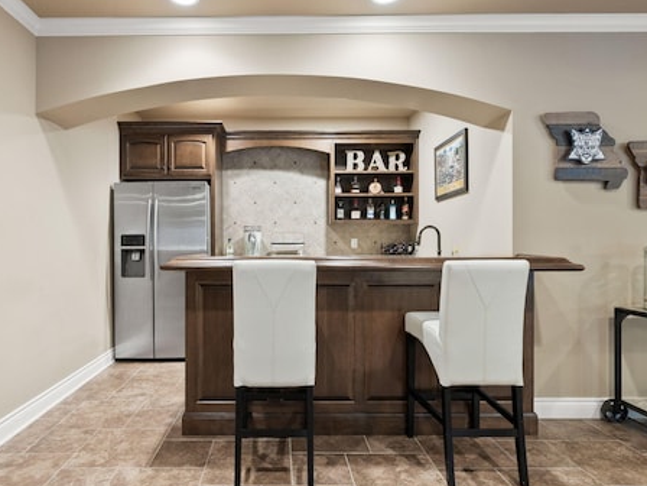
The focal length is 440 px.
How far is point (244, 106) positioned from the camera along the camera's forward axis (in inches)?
184

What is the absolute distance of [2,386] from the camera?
2.36m

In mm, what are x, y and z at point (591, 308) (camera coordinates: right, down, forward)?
(1726, 427, 3118)

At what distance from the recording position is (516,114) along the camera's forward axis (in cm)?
304

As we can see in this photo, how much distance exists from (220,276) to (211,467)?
1013 millimetres

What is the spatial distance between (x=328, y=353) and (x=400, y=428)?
2.04ft

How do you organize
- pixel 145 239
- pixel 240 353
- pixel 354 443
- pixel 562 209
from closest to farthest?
pixel 240 353 → pixel 354 443 → pixel 562 209 → pixel 145 239

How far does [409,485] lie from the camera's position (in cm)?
218

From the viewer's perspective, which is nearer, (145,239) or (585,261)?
(585,261)

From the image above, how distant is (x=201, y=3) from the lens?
2575 mm

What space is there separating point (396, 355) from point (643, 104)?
2307mm

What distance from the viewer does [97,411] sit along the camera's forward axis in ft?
9.44

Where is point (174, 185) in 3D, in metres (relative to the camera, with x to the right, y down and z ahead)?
(-1.49, -0.57, 4.16)

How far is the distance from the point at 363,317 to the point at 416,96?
1.57 metres

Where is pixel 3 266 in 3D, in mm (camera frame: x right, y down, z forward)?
(-1898, 143, 2371)

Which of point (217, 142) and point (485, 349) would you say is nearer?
point (485, 349)

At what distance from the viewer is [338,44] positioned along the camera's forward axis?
2910mm

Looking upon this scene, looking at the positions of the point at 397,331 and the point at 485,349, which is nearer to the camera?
the point at 485,349

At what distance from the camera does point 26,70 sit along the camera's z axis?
259cm

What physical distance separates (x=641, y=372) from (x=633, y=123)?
163cm

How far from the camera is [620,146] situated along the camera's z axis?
3.11 metres

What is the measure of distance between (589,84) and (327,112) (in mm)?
2608

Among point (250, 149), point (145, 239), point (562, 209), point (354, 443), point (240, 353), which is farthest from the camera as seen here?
point (250, 149)
